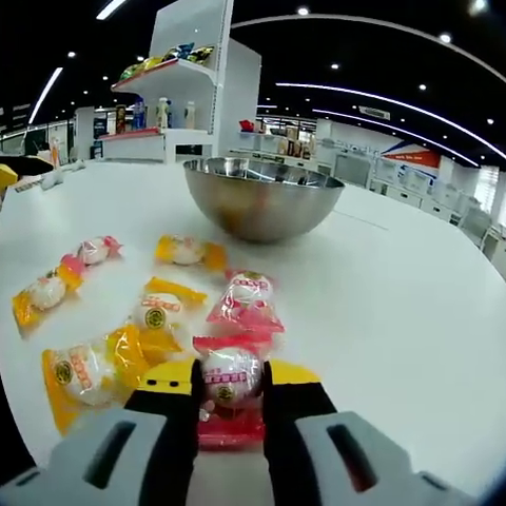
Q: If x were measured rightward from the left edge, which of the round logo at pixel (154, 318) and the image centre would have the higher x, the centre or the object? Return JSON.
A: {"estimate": "the centre"}
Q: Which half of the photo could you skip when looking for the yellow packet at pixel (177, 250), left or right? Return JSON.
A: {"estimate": "right"}
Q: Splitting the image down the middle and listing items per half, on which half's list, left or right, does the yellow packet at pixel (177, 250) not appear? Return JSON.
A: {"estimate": "right"}
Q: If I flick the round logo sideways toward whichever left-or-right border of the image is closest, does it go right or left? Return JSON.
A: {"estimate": "left"}
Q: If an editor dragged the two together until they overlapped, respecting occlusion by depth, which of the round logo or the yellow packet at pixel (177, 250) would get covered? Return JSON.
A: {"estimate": "the yellow packet"}
